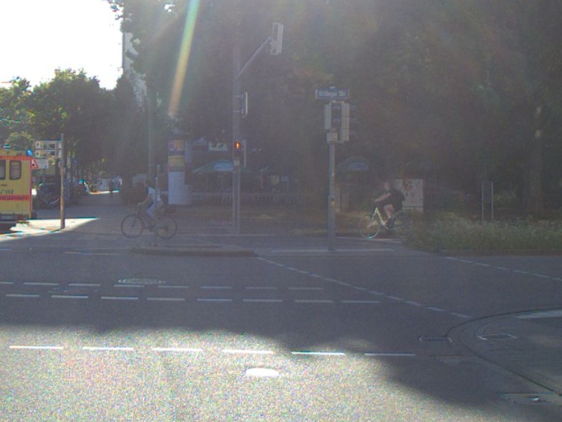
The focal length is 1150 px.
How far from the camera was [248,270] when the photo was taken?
69.2 ft

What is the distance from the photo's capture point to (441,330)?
13487mm

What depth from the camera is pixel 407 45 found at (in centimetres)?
4237

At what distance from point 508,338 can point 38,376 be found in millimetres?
5482

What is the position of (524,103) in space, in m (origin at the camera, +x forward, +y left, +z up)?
(51.04, -10.41, 4.41)

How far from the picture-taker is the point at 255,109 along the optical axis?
46.0 metres

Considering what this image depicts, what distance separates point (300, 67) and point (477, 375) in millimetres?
34618

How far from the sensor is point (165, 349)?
36.9 feet

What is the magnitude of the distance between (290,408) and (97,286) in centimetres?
961

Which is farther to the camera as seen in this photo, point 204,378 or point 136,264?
point 136,264

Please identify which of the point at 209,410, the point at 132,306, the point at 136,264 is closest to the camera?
the point at 209,410

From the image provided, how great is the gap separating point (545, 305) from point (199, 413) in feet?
30.5

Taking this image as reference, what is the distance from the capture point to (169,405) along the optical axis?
8.44 m

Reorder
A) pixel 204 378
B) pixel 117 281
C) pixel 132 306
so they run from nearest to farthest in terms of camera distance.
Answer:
pixel 204 378 → pixel 132 306 → pixel 117 281

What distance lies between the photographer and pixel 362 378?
33.2ft

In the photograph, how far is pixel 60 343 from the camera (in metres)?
11.3

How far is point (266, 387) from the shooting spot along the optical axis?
9398mm

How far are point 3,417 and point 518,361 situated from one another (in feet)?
17.8

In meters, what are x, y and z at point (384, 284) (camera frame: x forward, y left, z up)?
(19.03, -1.66, -1.13)

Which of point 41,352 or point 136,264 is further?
point 136,264

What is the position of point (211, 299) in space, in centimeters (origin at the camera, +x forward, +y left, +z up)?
(1632, 98, -119)

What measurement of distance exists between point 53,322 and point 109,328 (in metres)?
0.85

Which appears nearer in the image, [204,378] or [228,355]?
[204,378]
